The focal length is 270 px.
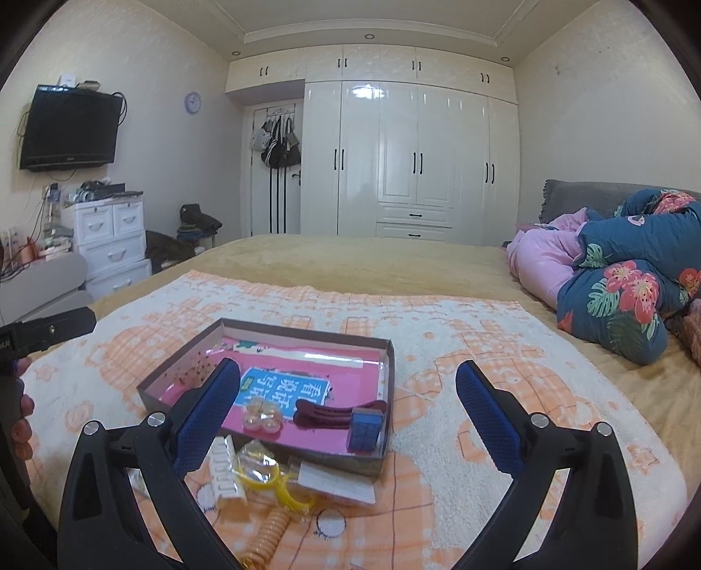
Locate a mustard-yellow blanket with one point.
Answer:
(359, 259)

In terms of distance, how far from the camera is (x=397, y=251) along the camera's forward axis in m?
1.347

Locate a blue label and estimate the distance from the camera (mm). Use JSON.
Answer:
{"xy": [285, 388], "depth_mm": 335}

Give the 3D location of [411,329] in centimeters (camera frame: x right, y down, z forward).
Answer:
(12.2, 7.8, 50.2)

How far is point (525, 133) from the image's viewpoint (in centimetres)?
204.0

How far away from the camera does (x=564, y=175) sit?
5.053 ft

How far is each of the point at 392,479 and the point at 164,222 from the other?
2.500 meters

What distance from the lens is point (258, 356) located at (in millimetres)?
409

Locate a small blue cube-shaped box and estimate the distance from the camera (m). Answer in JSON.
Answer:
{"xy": [365, 432], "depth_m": 0.239}

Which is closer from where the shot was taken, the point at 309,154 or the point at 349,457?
the point at 349,457

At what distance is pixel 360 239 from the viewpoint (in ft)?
5.441

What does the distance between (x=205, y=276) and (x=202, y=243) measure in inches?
70.11

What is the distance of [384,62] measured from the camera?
2.093 meters

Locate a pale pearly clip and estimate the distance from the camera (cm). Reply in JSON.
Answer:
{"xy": [262, 419], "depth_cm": 25.4}

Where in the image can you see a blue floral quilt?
(627, 290)

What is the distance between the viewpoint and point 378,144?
242.9 cm

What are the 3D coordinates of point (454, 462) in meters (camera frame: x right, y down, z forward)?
(0.110, 0.179, 0.219)

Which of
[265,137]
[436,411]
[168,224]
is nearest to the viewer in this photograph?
[436,411]

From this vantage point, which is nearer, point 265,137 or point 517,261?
point 517,261

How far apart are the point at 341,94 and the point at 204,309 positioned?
106.59 inches

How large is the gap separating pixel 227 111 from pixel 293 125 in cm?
86.5

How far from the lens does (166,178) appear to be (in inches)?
72.03

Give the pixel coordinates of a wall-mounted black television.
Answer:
(70, 127)
